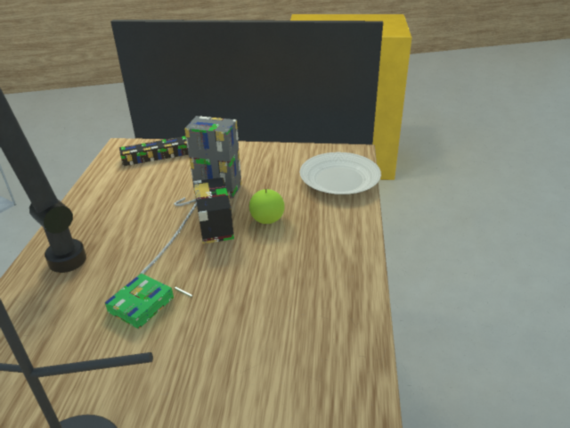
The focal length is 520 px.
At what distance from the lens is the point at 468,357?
1.841m

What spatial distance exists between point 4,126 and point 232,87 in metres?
0.821

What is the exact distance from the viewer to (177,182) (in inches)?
50.24

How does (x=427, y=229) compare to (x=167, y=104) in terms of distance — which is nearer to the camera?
(x=167, y=104)

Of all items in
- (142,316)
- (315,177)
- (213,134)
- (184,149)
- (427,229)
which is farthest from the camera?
(427,229)

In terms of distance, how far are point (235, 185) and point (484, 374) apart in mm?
1161

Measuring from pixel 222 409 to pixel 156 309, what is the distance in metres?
0.237

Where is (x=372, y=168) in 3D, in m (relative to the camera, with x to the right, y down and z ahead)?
(0.216, -0.111, 1.272)

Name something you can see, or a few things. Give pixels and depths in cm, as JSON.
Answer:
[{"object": "box", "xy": [139, 300], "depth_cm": 90.8}, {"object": "plate", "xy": [340, 173], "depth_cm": 128.7}]

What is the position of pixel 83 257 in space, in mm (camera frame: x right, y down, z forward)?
(-401, 86, 1025)

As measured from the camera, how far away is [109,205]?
1.200m

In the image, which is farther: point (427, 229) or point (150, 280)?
point (427, 229)

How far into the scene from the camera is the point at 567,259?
7.386 ft

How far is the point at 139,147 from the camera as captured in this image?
135.2cm

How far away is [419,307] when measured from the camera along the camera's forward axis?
2.042 meters

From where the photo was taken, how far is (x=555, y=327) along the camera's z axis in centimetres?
194.2

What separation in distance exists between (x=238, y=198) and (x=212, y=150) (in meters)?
0.134

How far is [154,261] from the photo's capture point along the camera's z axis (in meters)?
1.028
